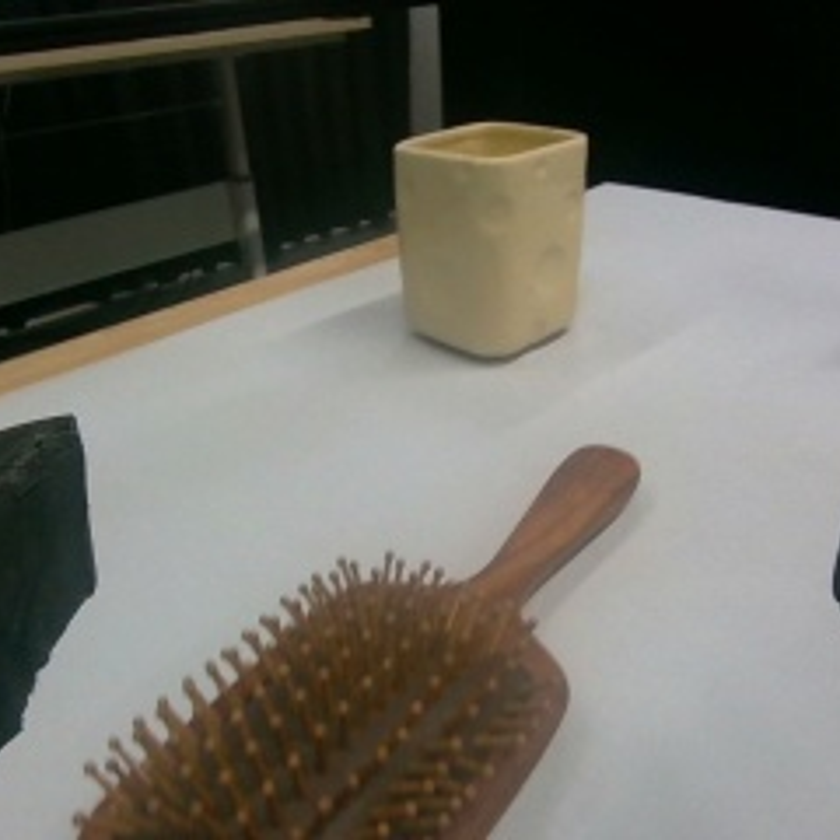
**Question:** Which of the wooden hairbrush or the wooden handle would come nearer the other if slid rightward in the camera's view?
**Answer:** the wooden hairbrush

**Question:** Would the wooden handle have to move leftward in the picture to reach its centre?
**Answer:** yes

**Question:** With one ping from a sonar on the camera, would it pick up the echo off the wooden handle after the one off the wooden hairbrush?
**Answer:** yes

